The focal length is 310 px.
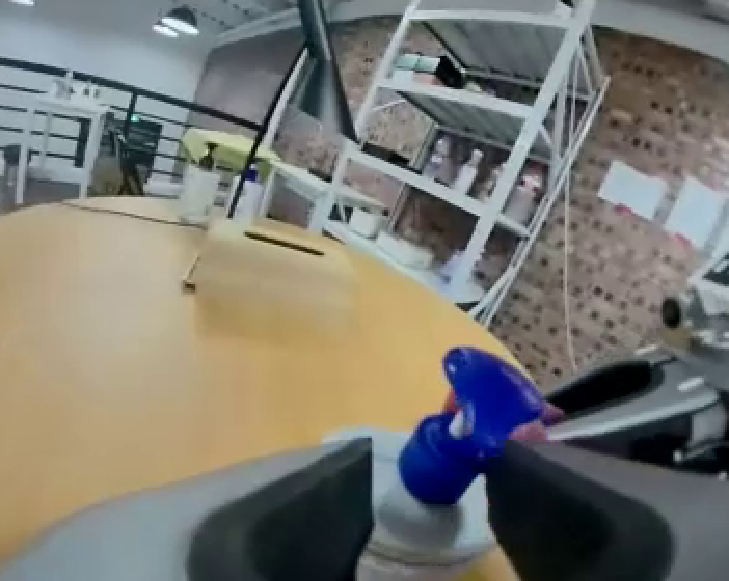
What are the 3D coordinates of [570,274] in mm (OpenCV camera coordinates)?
(988, -75, 1307)

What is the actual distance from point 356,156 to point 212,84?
4.664 meters

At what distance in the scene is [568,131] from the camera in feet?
4.052

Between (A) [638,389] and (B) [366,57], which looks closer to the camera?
(A) [638,389]

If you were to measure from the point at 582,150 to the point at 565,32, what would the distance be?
2.005ft

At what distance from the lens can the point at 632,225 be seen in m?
1.087

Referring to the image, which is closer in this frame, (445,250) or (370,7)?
(445,250)

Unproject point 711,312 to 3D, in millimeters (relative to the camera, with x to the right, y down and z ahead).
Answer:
(170, 12, 98)

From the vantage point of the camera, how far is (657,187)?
0.993 m

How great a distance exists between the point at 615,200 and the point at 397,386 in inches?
56.98

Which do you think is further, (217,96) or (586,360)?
(217,96)

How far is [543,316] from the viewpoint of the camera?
1408mm

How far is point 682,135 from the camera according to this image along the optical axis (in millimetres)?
883

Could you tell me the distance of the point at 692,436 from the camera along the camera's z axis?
0.082 m

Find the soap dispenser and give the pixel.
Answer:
(443, 474)

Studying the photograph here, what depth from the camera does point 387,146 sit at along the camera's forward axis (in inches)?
84.77

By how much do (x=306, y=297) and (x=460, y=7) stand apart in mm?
2482

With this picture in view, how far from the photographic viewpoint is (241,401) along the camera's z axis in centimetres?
29.5
